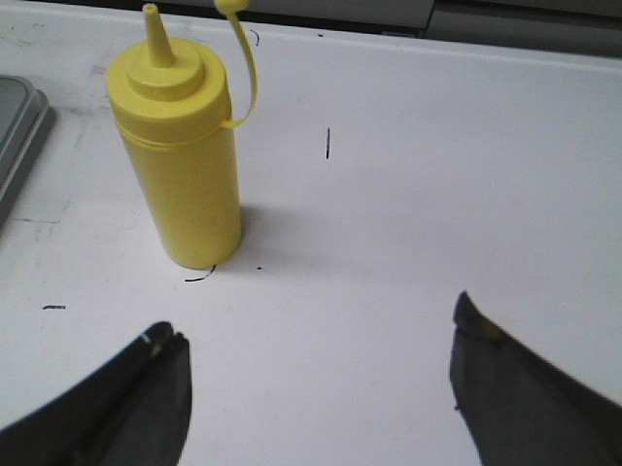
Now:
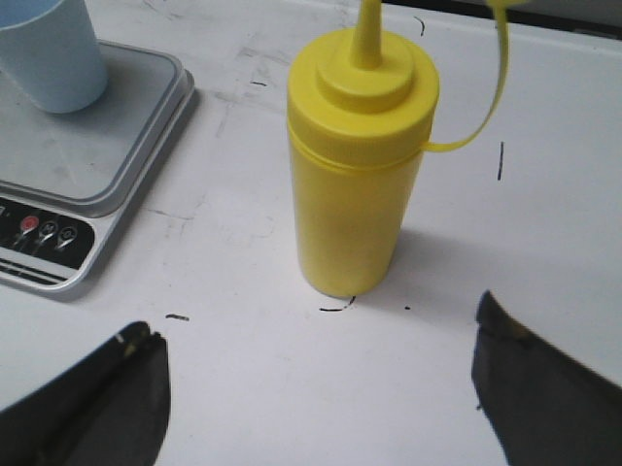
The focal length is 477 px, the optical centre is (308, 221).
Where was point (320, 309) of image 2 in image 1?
[185, 280]
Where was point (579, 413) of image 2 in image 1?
on the gripper
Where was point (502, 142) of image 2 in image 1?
[329, 128]
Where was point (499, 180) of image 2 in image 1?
[327, 158]
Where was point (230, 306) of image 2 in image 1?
[103, 291]
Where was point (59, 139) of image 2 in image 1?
out of view
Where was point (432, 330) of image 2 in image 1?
[281, 282]
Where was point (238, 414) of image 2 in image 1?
hidden
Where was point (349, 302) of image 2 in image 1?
[210, 271]
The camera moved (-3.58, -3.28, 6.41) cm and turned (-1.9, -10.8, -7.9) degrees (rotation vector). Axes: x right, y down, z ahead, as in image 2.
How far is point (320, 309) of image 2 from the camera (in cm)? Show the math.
In image 1: (185, 280)
Lens distortion: small
With the camera's turn undone = (185, 280) rotated by (1.9, 10.8, 7.9) degrees = (272, 252)
Shift in y = 252 - 309 = -57 px
Pixels from centre = 252 - 221 = 31 px
Depth = (focal length * move down - pixels from centre * move ahead) / shift = (477 * (-3.28) - 31 * 6.41) / (-57) = (-1564.56 - 198.71) / (-57) = -1763.27 / (-57) = 30.9 cm
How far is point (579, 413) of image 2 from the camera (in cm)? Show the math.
In image 1: it moves with the camera, so can't triangulate
Depth by eye ~ 7.3 cm
